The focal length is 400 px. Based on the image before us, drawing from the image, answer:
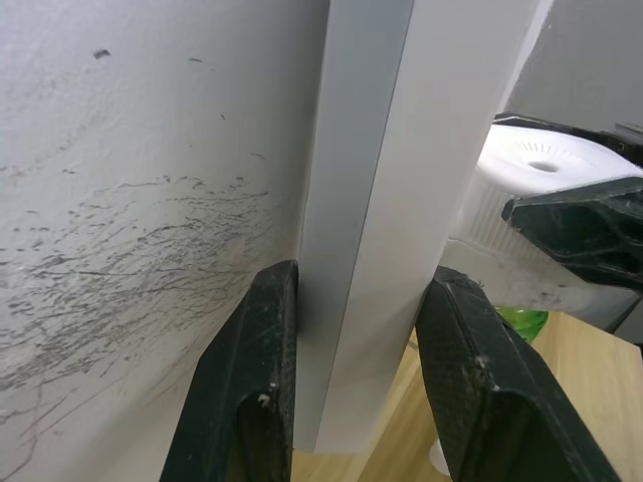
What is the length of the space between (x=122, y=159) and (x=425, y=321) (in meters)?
0.07

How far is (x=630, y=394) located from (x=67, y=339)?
1.832ft

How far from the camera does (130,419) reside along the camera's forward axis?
0.10m

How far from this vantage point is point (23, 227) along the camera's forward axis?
0.06 meters

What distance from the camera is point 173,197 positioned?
0.278ft

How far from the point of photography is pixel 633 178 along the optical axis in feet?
0.34

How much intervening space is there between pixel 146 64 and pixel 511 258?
9.9 cm

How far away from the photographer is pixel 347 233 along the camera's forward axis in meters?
0.08

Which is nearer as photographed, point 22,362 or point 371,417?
point 22,362

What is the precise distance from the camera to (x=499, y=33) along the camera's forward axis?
0.06 meters

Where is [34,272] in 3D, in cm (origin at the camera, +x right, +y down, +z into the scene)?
(-4.9, 0.6, 6.8)

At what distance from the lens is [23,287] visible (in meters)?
0.07

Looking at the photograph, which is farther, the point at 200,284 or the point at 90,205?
the point at 200,284

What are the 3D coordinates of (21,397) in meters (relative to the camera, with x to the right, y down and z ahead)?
(-0.058, 0.031, 0.078)

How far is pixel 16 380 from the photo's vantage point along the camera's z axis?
7.6 cm

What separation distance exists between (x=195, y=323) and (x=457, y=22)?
9.3 cm

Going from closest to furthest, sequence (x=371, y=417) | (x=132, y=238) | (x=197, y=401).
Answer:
1. (x=197, y=401)
2. (x=132, y=238)
3. (x=371, y=417)

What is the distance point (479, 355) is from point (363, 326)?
3.0 centimetres

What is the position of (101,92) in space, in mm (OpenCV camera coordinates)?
(-35, -23, 64)

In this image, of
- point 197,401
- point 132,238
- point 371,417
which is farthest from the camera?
point 371,417

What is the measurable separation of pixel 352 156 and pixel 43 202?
0.05 metres

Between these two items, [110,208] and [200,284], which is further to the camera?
[200,284]

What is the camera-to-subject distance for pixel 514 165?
0.11 meters
